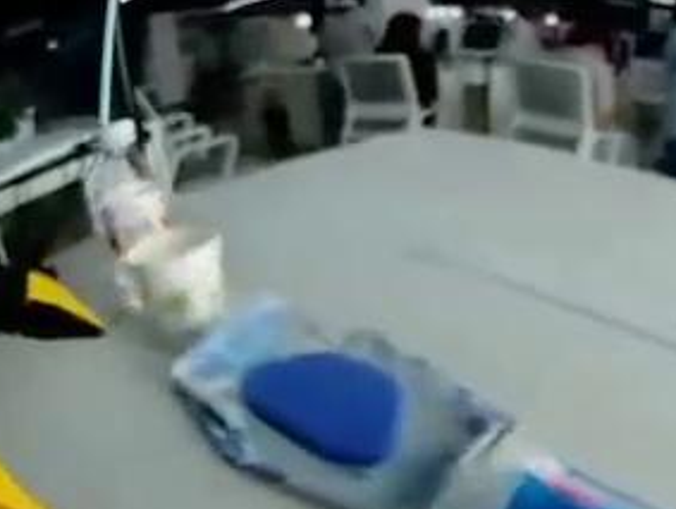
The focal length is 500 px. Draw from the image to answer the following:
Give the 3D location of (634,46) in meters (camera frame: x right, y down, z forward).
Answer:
(1.785, -1.441, 2.634)

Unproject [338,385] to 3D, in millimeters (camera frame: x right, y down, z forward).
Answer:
(0, 81, 305)

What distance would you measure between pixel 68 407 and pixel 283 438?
18.1cm

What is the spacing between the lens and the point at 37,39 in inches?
129.05

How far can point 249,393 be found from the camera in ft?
1.021

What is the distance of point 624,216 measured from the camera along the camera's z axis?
0.599 m

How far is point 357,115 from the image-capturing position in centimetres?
287.9

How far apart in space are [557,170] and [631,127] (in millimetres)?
2274

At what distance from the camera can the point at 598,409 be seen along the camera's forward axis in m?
0.281

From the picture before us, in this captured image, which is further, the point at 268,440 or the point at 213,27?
the point at 213,27

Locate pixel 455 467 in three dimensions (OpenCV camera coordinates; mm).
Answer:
(57, 101, 223)

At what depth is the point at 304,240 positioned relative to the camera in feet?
1.867

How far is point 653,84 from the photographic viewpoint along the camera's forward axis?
2478mm

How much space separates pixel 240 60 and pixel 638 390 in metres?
4.824

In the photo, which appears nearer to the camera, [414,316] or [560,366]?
[560,366]

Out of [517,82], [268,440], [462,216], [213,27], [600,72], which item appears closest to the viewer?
[268,440]

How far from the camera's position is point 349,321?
15.78 inches

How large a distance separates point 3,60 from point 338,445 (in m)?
4.345

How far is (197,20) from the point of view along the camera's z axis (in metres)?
4.320

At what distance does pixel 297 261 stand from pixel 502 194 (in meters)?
0.323

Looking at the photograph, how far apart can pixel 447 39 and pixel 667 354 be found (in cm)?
379.9

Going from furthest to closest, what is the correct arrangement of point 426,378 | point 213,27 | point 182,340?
1. point 213,27
2. point 182,340
3. point 426,378
